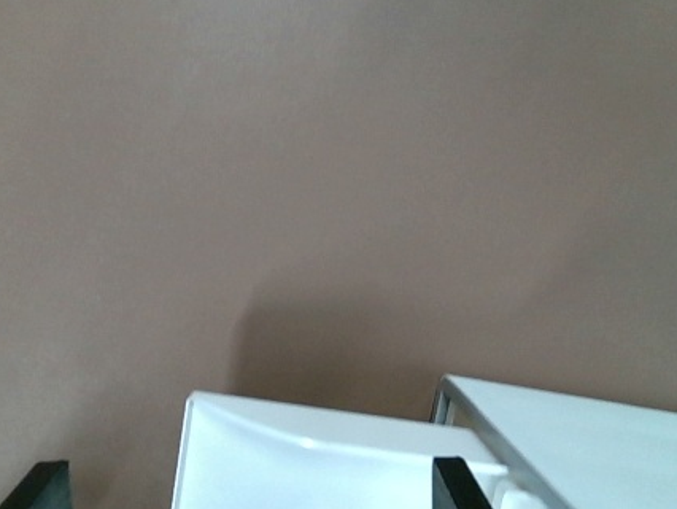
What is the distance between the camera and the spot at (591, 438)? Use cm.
41.1 cm or so.
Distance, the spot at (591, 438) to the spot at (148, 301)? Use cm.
That's roughly 32.2 cm.
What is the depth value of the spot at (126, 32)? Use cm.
Roughly 42.6 cm.
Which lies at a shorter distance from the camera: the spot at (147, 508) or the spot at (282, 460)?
The spot at (282, 460) is nearer.
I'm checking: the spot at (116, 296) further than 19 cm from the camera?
Yes
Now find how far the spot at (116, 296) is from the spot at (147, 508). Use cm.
Roughly 17.3 cm in a straight line.
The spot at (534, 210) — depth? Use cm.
48.8 cm from the camera.
